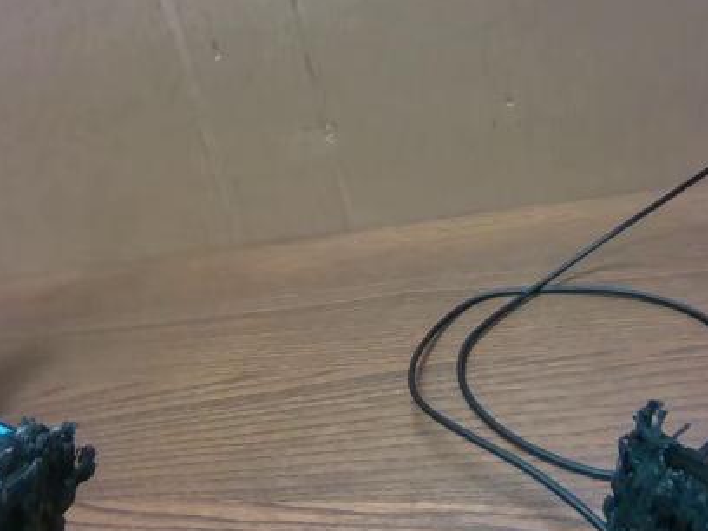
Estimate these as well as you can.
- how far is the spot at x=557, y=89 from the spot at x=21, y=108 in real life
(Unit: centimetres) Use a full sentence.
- The segment joining the spot at x=21, y=108 and the spot at x=557, y=89 has a length of 61.8 cm.
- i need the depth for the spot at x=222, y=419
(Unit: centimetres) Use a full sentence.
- The distance from the camera to the spot at x=222, y=419 is 40.8 cm.
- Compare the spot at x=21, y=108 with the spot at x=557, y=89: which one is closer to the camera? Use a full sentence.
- For the spot at x=21, y=108 versus the spot at x=557, y=89, closer to the camera is the spot at x=557, y=89.
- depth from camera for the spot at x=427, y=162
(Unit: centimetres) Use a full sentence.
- The camera is separated from the spot at x=427, y=162 by 60.6 cm.
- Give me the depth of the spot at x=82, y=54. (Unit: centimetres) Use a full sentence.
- The range from the camera to the spot at x=82, y=54 is 62.6 cm.
